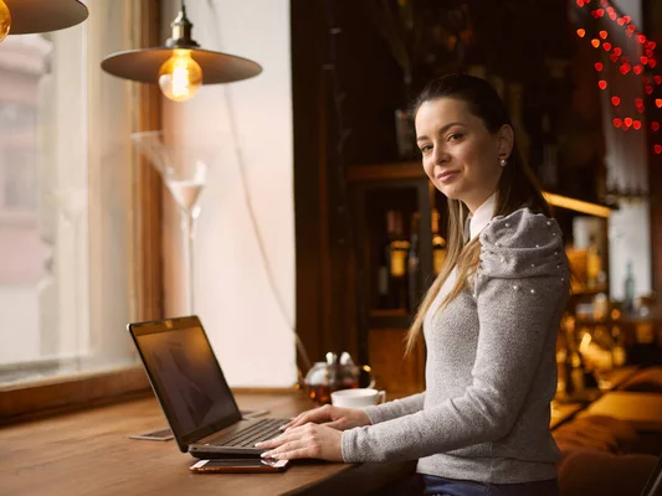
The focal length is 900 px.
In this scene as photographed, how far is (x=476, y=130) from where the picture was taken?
164 centimetres

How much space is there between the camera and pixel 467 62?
3.91 metres

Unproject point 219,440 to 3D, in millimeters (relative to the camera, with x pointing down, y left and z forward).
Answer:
(356, 206, 1657)

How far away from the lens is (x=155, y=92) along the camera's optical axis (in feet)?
9.35

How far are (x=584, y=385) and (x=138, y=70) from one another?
10.1ft

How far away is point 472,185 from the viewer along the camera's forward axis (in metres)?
1.65

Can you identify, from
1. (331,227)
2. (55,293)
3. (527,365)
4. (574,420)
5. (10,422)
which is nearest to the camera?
(527,365)

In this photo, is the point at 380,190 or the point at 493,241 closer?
the point at 493,241

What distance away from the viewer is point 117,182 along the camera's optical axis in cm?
271

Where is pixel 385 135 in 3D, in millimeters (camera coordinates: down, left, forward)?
(-443, -215, 3552)

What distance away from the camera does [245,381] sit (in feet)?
9.05

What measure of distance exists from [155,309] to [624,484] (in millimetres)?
1475

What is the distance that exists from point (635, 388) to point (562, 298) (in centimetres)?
356

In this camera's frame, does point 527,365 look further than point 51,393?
No

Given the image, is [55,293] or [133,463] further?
[55,293]

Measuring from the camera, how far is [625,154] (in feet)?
18.6

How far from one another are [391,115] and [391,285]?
78cm

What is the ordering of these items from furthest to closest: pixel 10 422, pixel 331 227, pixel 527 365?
1. pixel 331 227
2. pixel 10 422
3. pixel 527 365

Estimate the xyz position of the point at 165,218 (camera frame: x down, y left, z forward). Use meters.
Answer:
(-0.09, 0.53, 2.88)

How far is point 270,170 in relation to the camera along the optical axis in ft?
9.00

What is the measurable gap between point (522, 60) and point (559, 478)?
2.51 meters

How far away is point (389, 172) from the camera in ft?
9.99

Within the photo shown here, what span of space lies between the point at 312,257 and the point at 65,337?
80 centimetres
